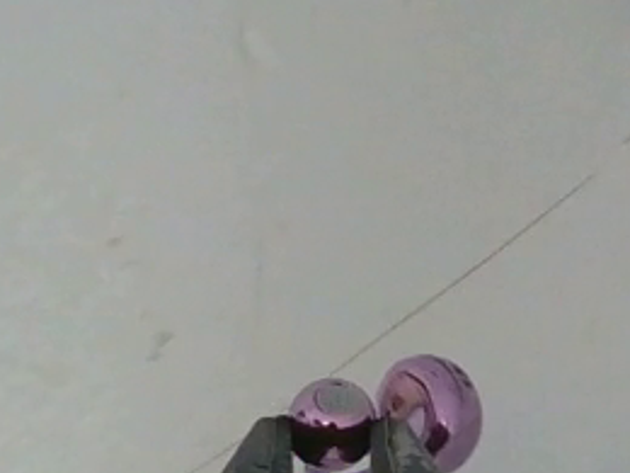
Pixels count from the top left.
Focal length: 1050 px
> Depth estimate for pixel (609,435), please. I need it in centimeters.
About 23.1 centimeters.
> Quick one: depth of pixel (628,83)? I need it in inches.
Pixel (628,83) sits about 7.9 inches away.
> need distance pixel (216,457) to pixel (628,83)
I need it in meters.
The distance is about 0.125 meters.
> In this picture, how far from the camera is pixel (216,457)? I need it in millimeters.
245 millimeters, roughly.
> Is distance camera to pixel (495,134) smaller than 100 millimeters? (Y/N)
N.
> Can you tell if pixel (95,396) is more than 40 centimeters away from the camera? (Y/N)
N.
